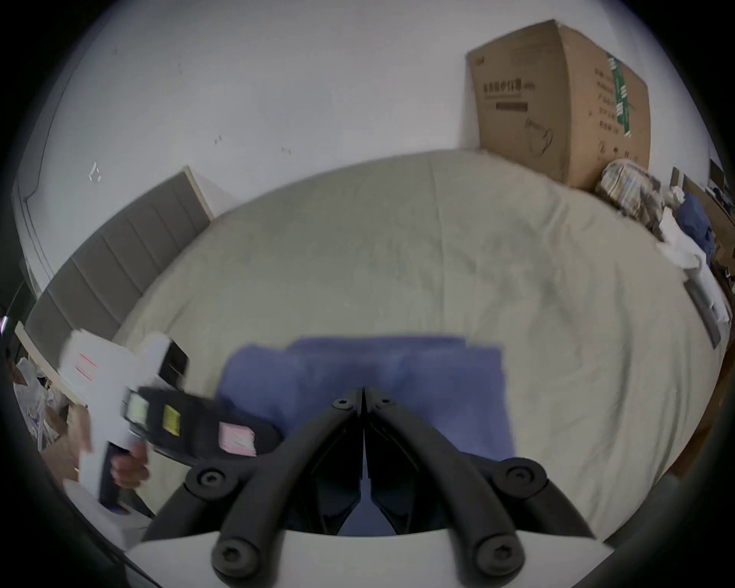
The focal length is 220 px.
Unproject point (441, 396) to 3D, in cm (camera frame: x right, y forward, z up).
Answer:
(5.6, 14.6, -7.6)

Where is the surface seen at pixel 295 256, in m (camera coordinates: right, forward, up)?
(-0.123, 0.356, 0.066)

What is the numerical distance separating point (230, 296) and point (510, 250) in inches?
16.94

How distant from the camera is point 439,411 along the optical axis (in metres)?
0.138

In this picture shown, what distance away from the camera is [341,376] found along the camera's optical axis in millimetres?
175

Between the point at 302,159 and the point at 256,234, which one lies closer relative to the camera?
the point at 256,234

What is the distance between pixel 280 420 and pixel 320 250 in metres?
0.262

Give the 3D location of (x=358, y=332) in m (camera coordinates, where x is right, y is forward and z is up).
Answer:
(-0.009, 0.214, -0.037)

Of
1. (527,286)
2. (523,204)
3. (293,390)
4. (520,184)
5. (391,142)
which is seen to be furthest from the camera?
(391,142)

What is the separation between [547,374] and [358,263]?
25.7 centimetres

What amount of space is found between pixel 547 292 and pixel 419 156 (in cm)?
80.9

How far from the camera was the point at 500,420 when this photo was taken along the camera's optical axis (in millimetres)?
123

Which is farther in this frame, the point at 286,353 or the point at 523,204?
the point at 523,204

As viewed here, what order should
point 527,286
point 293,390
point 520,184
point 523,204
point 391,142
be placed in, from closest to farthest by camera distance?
1. point 293,390
2. point 527,286
3. point 523,204
4. point 520,184
5. point 391,142

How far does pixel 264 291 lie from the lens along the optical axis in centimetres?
30.5

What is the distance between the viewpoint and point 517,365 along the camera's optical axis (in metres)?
0.149

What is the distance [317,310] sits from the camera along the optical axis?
0.248 metres

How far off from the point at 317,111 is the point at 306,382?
104.8 cm

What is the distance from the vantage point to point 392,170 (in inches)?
25.58

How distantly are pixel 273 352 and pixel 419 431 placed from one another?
0.184 metres

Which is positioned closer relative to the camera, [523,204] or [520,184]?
[523,204]

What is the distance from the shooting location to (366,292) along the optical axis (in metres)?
0.251

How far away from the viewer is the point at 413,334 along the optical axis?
19.6cm
